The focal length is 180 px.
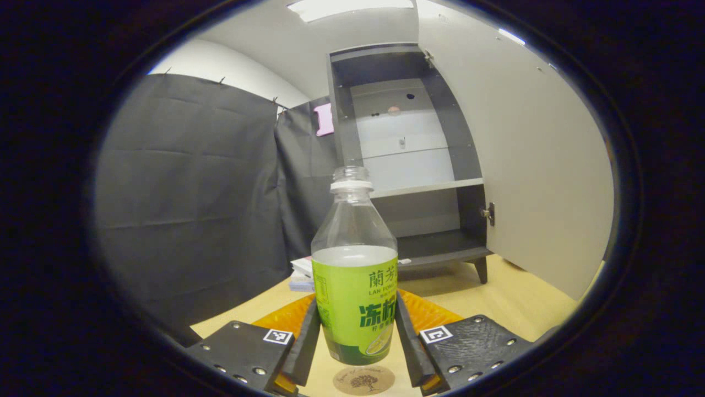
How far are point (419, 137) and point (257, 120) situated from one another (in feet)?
1.315

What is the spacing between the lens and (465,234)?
0.184 metres

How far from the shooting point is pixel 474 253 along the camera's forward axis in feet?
0.413

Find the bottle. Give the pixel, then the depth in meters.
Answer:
(356, 275), 0.067 meters

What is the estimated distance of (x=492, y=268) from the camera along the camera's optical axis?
151mm

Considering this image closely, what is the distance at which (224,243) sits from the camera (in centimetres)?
25.9

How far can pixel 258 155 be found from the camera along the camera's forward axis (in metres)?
0.365

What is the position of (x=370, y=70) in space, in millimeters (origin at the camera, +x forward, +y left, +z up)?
(195, -27, 221)

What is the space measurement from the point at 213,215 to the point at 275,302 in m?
0.216

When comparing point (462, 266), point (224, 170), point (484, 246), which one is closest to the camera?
point (484, 246)

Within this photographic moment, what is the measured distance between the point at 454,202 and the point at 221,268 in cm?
41.3

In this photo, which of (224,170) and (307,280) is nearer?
(307,280)

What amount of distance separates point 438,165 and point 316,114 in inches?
14.27

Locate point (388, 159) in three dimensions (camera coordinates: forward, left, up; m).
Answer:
(0.236, -0.051, 0.065)

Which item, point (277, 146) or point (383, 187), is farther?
point (277, 146)

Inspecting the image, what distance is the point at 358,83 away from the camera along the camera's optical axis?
237 millimetres

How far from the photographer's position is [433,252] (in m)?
0.154

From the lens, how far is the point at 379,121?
237 millimetres
